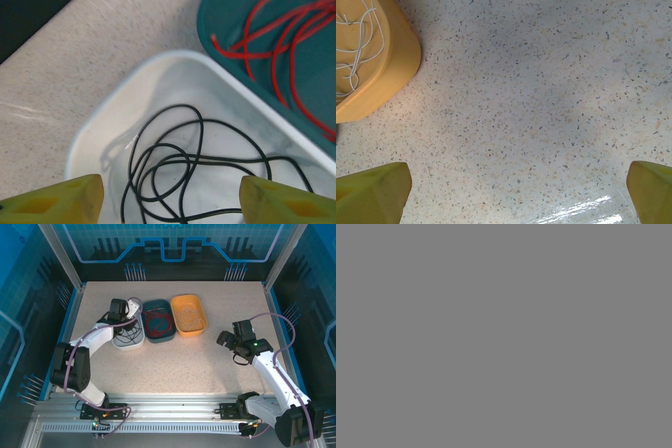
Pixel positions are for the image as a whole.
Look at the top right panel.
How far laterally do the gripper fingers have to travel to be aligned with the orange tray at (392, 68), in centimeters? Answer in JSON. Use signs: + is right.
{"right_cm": -12.0}
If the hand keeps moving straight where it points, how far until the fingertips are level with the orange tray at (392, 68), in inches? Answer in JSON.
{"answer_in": 5.0}
